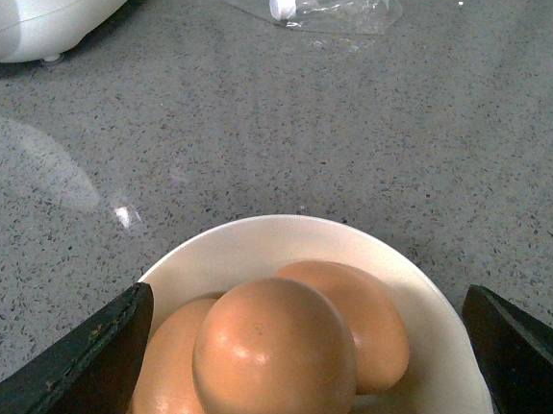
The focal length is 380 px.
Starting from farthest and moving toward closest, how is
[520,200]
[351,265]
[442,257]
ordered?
[520,200]
[442,257]
[351,265]

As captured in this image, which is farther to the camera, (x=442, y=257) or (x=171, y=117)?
(x=171, y=117)

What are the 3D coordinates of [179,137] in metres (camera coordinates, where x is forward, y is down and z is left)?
(0.246, -0.045, 0.063)

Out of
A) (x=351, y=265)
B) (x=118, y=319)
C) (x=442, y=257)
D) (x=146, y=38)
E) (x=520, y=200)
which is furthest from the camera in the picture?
(x=146, y=38)

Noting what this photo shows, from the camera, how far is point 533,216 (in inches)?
7.92

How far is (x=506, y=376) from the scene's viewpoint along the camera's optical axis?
8.5 cm

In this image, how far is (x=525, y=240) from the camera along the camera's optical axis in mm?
192

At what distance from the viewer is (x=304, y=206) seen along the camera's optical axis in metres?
0.21

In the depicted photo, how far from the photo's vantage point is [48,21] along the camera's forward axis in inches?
10.34

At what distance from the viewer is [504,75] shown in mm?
279

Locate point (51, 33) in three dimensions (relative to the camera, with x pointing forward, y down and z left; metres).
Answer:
(0.270, -0.125, 0.161)

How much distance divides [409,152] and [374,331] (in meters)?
0.14

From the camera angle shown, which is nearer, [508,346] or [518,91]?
[508,346]

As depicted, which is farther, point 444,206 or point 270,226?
point 444,206

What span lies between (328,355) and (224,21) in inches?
12.90

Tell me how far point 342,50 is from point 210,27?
11.8cm

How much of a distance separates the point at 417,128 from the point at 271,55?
0.13m

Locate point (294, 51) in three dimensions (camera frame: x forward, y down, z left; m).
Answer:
(0.305, -0.124, -0.014)

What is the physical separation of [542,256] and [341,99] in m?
0.15

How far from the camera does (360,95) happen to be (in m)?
0.27

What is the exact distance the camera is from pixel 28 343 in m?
0.17

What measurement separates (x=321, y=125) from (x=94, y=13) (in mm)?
198

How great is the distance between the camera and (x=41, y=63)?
30.4 cm
